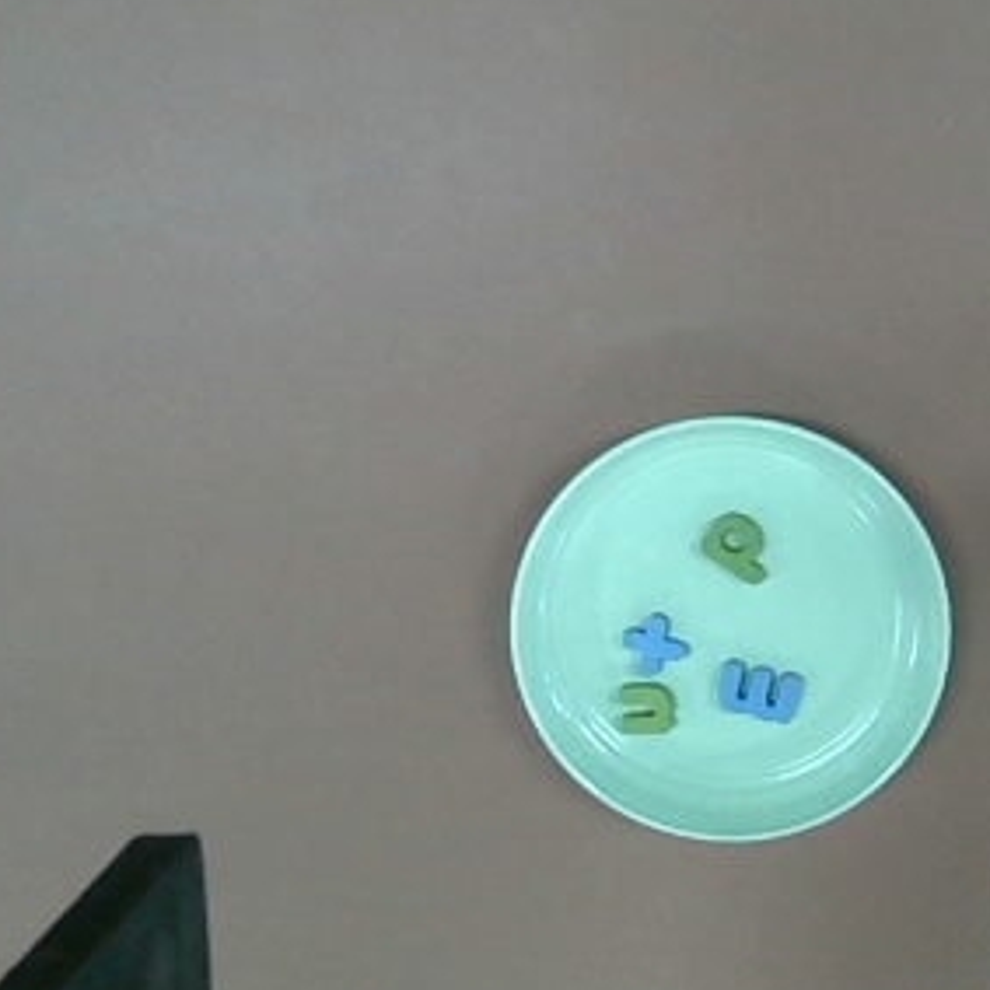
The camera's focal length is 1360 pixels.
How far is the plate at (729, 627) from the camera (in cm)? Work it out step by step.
True size ≈ 19.9 cm
Edges: (512, 629), (949, 629)
Size in pixels = 949 - 512 = 437 px
Depth = focal length * true size / size in pixels = 1360 * 19.9 / 437 = 61.9 cm
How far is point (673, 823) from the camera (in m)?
0.632
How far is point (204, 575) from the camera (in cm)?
64.8
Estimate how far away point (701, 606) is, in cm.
63.6
